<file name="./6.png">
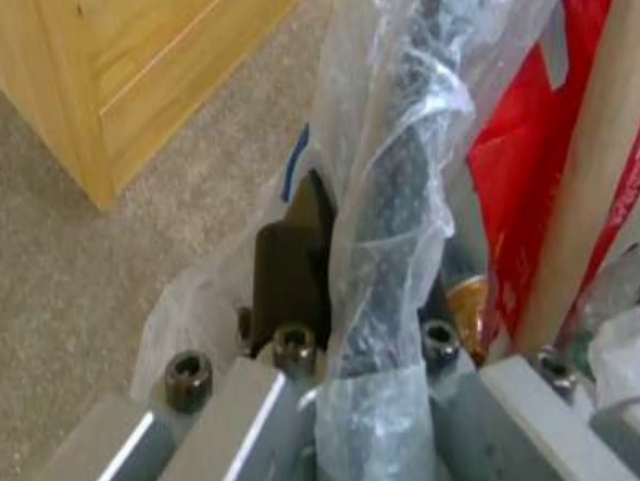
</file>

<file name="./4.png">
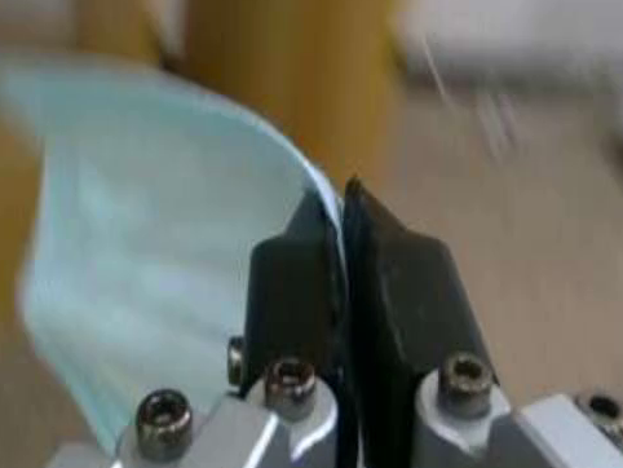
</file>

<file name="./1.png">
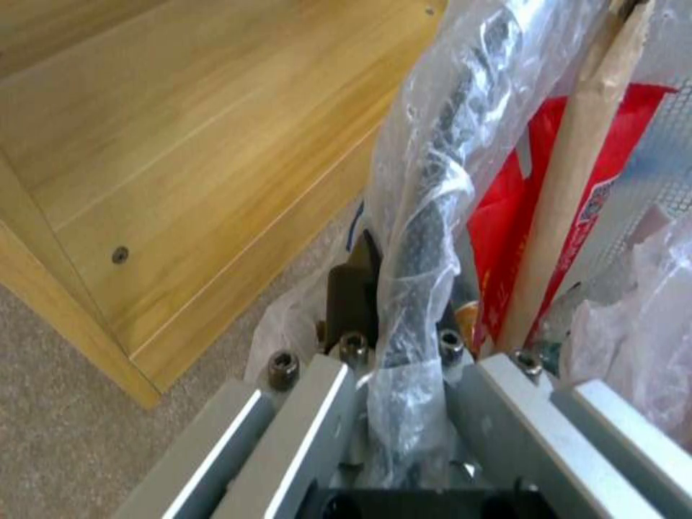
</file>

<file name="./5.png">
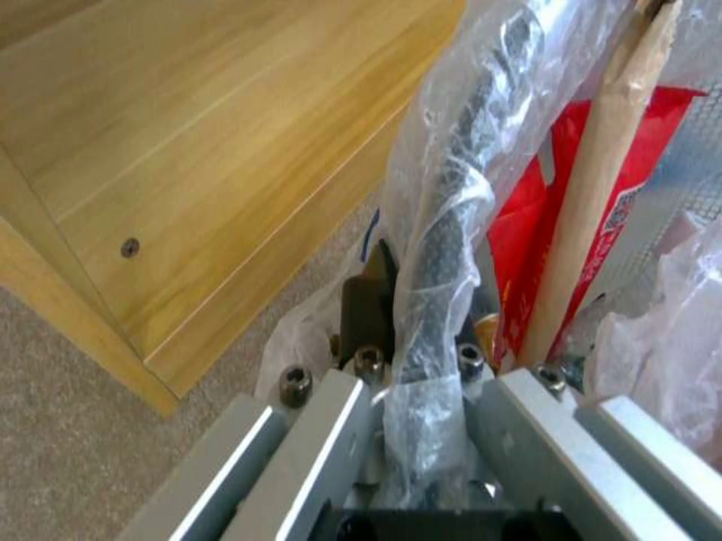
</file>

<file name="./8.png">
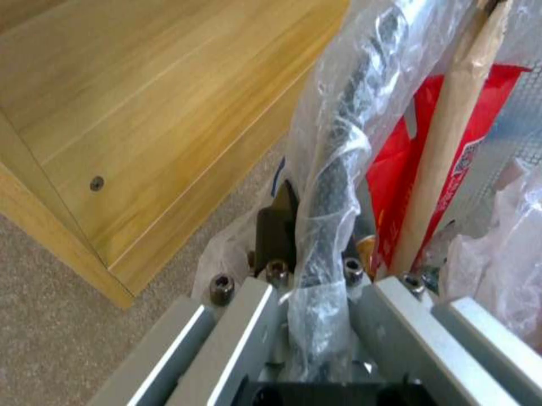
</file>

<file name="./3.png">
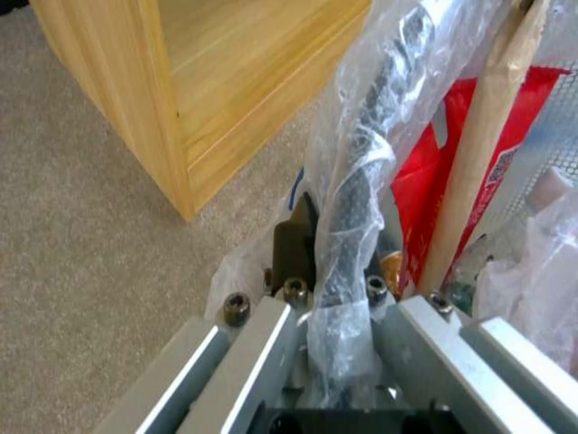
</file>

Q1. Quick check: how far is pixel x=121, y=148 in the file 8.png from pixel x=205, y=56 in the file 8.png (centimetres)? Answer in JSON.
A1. {"answer_cm": 14.3}

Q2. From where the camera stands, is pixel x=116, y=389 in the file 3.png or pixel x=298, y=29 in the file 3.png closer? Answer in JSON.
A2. {"answer": "pixel x=116, y=389 in the file 3.png"}

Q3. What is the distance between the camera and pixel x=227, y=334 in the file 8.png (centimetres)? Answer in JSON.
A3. {"answer_cm": 7.3}

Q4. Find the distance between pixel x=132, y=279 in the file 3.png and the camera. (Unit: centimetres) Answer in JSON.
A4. {"answer_cm": 40.6}

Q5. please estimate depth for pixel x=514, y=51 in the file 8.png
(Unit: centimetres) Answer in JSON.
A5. {"answer_cm": 13.2}

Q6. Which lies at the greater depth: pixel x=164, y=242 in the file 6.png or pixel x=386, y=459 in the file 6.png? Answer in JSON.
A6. {"answer": "pixel x=164, y=242 in the file 6.png"}

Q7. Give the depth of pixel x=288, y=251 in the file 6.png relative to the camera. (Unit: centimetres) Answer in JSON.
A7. {"answer_cm": 12.0}

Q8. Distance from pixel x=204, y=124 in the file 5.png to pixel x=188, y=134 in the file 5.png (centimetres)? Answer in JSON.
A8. {"answer_cm": 1.6}

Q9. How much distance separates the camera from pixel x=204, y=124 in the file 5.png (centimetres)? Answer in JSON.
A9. {"answer_cm": 33.9}

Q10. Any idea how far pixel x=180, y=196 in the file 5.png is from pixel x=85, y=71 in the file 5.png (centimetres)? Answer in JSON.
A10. {"answer_cm": 14.9}

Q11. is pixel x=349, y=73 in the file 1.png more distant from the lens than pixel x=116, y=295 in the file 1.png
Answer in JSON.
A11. {"answer": true}

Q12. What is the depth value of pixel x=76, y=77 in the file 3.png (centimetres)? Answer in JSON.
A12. {"answer_cm": 50.8}

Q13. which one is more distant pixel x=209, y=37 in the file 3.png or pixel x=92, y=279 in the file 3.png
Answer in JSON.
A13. {"answer": "pixel x=209, y=37 in the file 3.png"}

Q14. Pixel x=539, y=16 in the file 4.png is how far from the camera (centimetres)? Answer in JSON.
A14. {"answer_cm": 143.4}

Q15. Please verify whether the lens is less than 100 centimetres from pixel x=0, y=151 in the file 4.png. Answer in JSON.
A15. {"answer": true}

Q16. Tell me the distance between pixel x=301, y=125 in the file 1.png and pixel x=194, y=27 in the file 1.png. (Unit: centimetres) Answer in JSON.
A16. {"answer_cm": 17.6}

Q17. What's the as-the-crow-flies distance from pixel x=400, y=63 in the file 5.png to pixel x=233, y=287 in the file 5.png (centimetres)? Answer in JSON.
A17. {"answer_cm": 25.7}

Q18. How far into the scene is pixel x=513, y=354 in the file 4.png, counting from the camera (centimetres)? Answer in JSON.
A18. {"answer_cm": 59.7}

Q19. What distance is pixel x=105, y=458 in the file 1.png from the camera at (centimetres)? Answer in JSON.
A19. {"answer_cm": 32.1}

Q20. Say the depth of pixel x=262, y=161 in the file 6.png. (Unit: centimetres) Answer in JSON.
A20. {"answer_cm": 47.5}

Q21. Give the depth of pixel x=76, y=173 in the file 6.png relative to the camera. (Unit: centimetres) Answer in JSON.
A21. {"answer_cm": 41.9}

